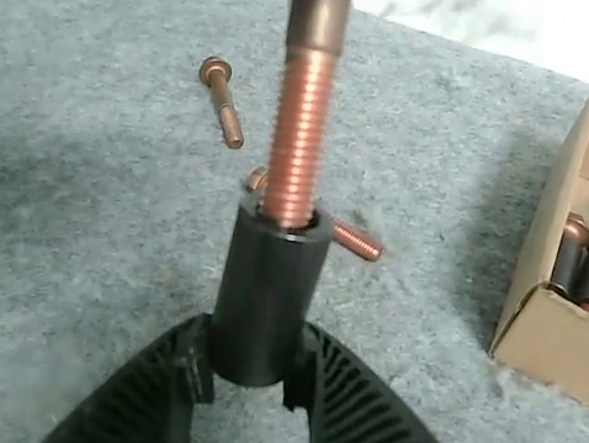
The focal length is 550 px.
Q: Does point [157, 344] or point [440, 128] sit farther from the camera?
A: point [440, 128]
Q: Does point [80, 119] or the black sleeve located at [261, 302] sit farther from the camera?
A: point [80, 119]
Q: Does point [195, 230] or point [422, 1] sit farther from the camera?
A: point [422, 1]
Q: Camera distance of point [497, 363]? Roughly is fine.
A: ~229 millimetres
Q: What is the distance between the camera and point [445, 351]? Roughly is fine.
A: ~231 millimetres
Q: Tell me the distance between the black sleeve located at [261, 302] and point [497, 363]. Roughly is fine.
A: ~158 millimetres
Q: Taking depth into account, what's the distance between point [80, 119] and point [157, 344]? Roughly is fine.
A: ~236 millimetres
